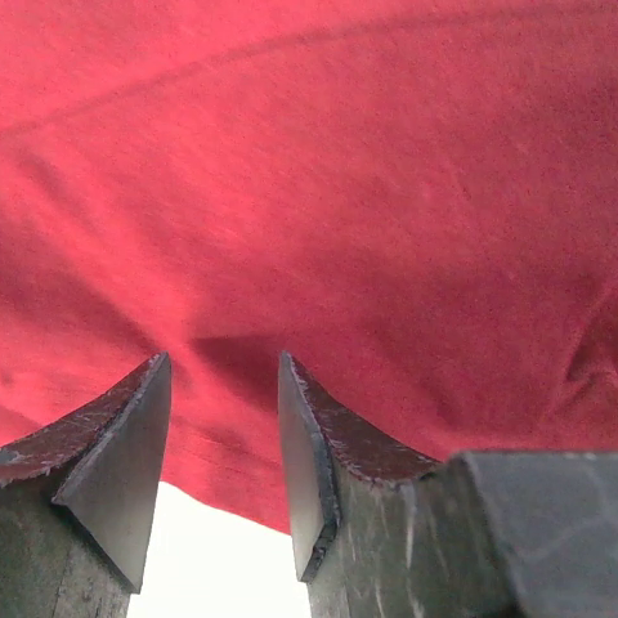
gripper tip distance to the maroon cloth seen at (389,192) ... 7 centimeters
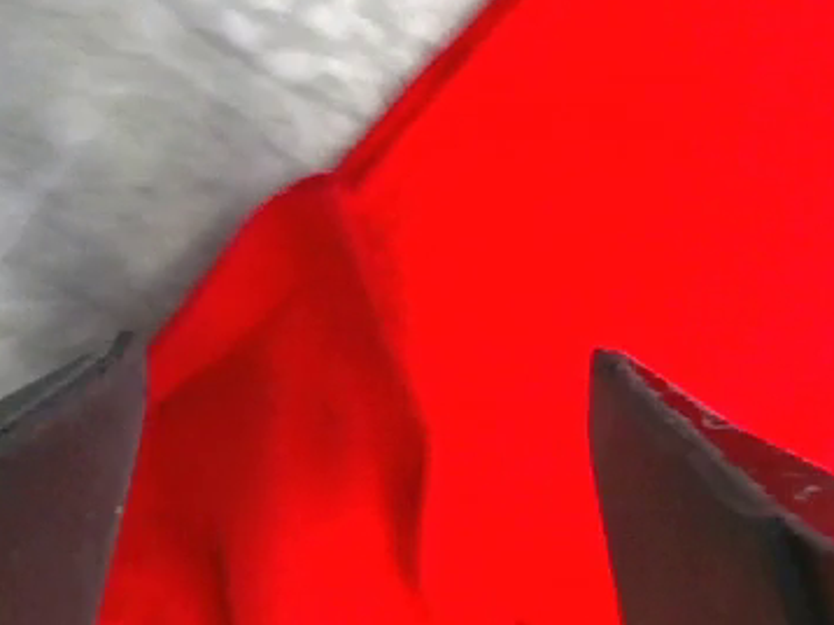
gripper tip distance to the red cloth seen at (716,152) ... 16 centimeters
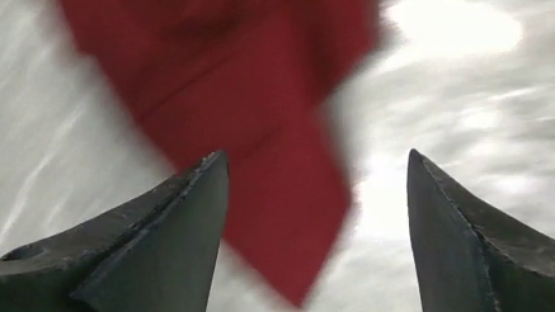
gripper tip distance to the maroon cloth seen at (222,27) ... 22 centimeters
